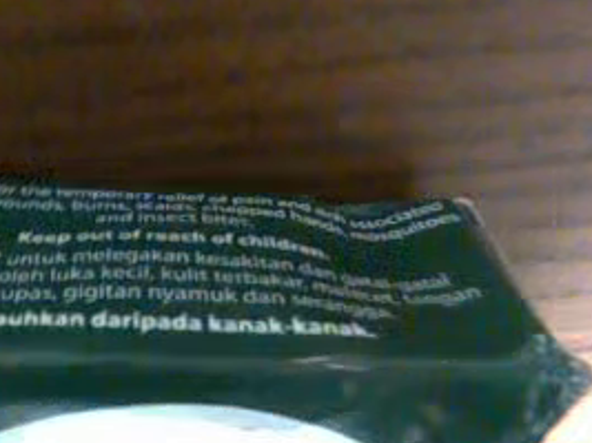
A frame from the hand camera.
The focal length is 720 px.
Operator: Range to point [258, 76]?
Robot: 68 millimetres
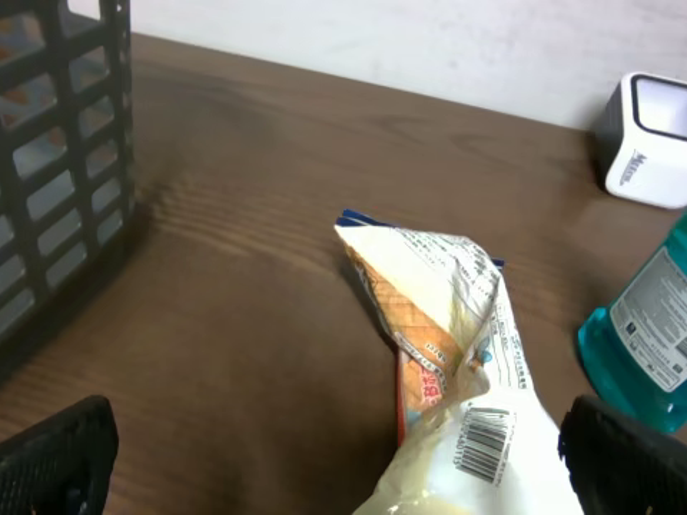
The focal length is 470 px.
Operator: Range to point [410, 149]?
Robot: 474 millimetres
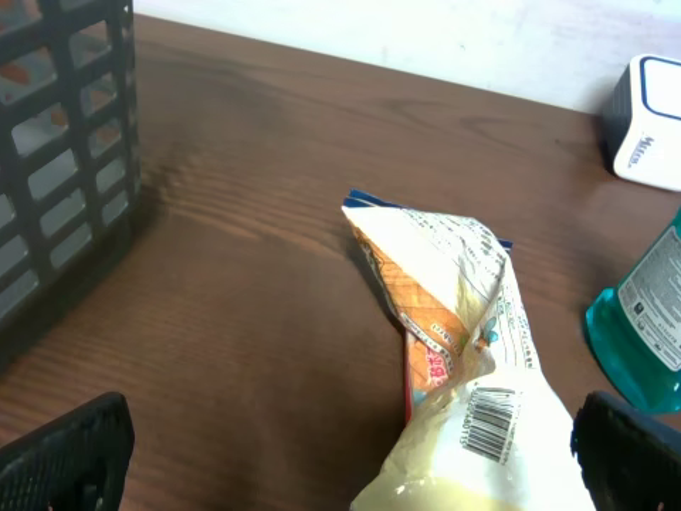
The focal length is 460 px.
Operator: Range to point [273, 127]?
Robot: 426 millimetres
